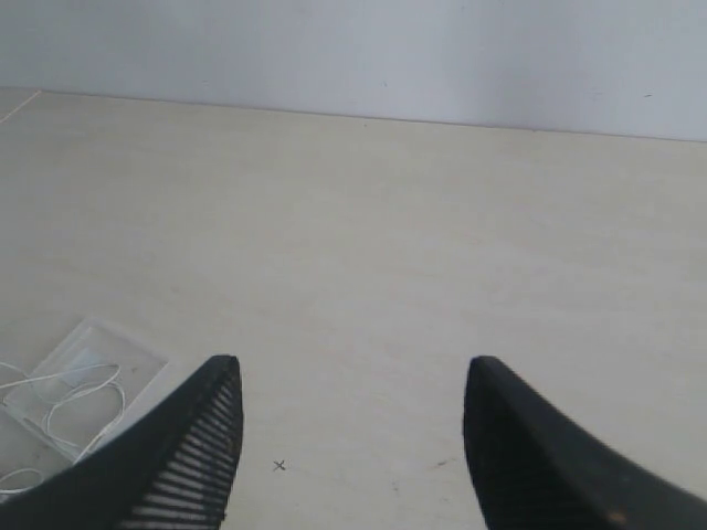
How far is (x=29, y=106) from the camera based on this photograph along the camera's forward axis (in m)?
0.871

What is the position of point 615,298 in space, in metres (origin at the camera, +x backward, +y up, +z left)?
(-0.413, -0.040, -0.198)

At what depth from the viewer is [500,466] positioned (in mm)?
97

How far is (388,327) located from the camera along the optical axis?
441mm

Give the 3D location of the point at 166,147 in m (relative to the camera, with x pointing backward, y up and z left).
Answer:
(-0.699, 0.125, 0.237)

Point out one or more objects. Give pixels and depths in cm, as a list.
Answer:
- case [105,346]: 48.8 cm

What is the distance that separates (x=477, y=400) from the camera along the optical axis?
109mm

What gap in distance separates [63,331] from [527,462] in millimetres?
522

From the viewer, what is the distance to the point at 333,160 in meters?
0.610

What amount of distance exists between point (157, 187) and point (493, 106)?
0.389m

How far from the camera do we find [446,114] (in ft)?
1.941

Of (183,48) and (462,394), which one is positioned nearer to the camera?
(462,394)

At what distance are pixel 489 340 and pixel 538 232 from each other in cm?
11.9

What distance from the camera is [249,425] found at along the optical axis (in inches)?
16.06

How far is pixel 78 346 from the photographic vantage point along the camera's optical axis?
49.4cm

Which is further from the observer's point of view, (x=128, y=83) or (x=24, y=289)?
(x=128, y=83)

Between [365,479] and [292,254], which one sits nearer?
[365,479]

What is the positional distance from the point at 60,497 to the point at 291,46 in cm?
60.0
